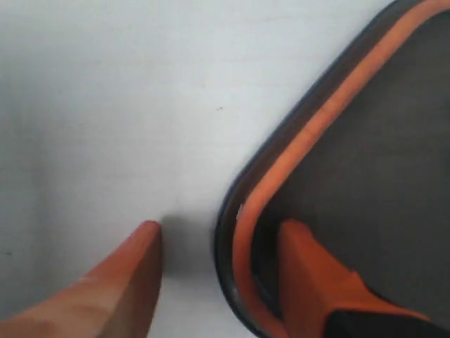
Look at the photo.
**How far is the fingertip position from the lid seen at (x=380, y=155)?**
approximately 7 centimeters

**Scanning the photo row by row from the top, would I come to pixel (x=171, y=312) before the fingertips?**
no

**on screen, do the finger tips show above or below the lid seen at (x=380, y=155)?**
below

